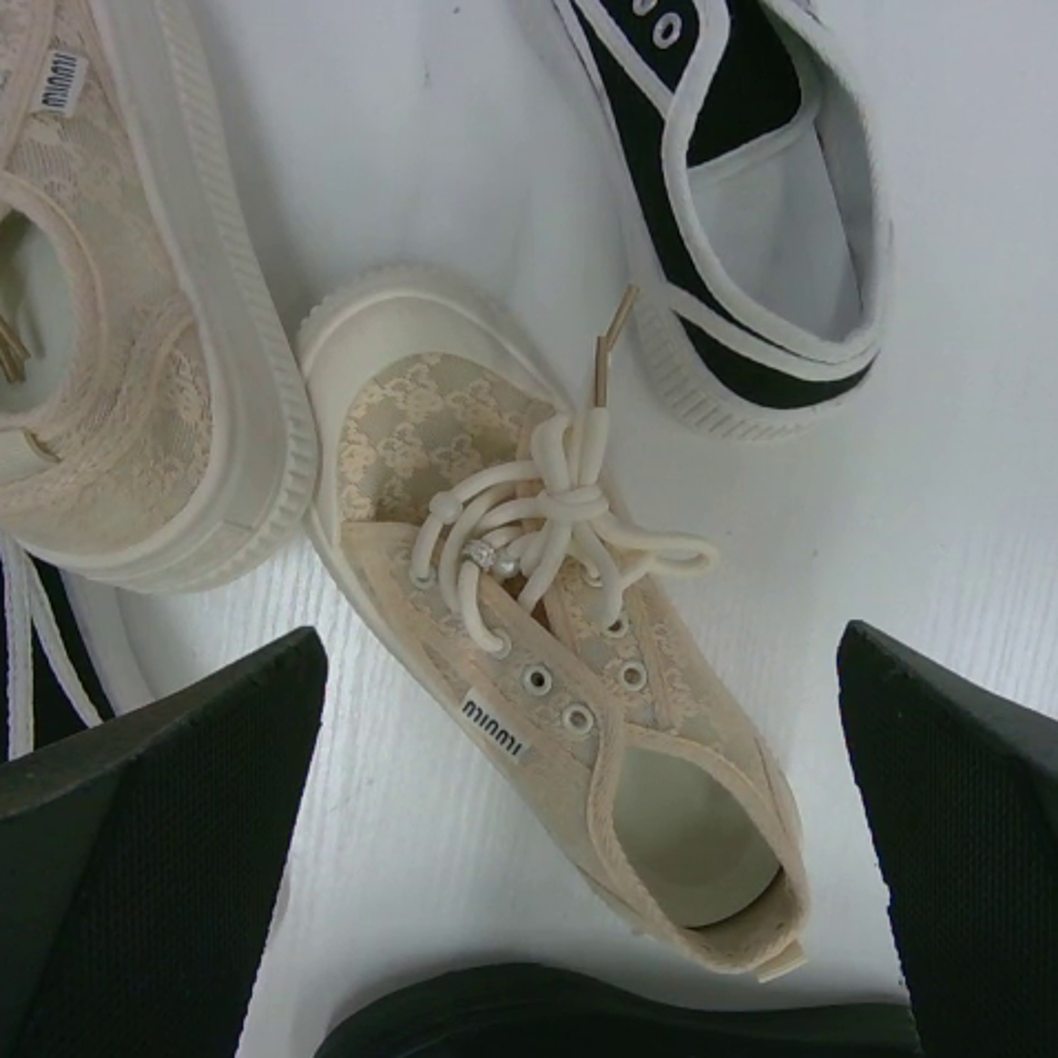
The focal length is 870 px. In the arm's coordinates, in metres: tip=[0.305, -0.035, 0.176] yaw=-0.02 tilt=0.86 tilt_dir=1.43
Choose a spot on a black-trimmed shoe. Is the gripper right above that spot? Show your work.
Black-trimmed shoe: at (755, 226)
Where the gripper would land: (531, 591)
Offset right in the image ≈ 0.081 m
Offset up in the image ≈ 0.119 m
Image right, in the arm's axes = (cos(yaw), sin(yaw)) = (cos(-0.02), sin(-0.02)) = (1.000, -0.020)
Image up, in the arm's axes = (-sin(yaw), cos(yaw)) = (0.020, 1.000)
Move = offset right × image right + offset up × image up = 0.081 × (1.000, -0.020) + 0.119 × (0.020, 1.000) = (0.083, 0.117) m
Goal = tip + move = (0.305, -0.035) + (0.083, 0.117) = (0.388, 0.082) m
Length of the move = √(0.083² + 0.117²) = 0.143 m
Lined up (within 0.02 m)? 0.143 ≥ 0.02, so no
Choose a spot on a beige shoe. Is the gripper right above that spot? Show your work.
Beige shoe: at (470, 532)
Where the gripper would land: (531, 591)
Offset right in the image ≈ -0.017 m
Offset up in the image ≈ 0.017 m
Image right, in the arm's axes = (cos(yaw), sin(yaw)) = (cos(-0.02), sin(-0.02)) = (1.000, -0.020)
Image up, in the arm's axes = (-sin(yaw), cos(yaw)) = (0.020, 1.000)
Move = offset right × image right + offset up × image up = -0.017 × (1.000, -0.020) + 0.017 × (0.020, 1.000) = (-0.017, 0.017) m
Goal = tip + move = (0.305, -0.035) + (-0.017, 0.017) = (0.288, -0.018) m
Length of the move = √((-0.017)² + 0.017²) = 0.024 m
Lined up (within 0.02 m)? 0.024 ≥ 0.02, so no
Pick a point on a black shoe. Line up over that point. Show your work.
Black shoe: at (514, 1012)
Where the gripper would land: (531, 591)
Offset right in the image ≈ -0.004 m
Offset up in the image ≈ -0.151 m
Image right, in the arm's axes = (cos(yaw), sin(yaw)) = (cos(-0.02), sin(-0.02)) = (1.000, -0.020)
Image up, in the arm's axes = (-sin(yaw), cos(yaw)) = (0.020, 1.000)
Move = offset right × image right + offset up × image up = -0.004 × (1.000, -0.020) + (-0.151) × (0.020, 1.000) = (-0.007, -0.151) m
Goal = tip + move = (0.305, -0.035) + (-0.007, -0.151) = (0.298, -0.186) m
Length of the move = √((-0.007)² + (-0.151)²) = 0.151 m
Lined up already (within 0.02 m)? 0.151 ≥ 0.02, so no
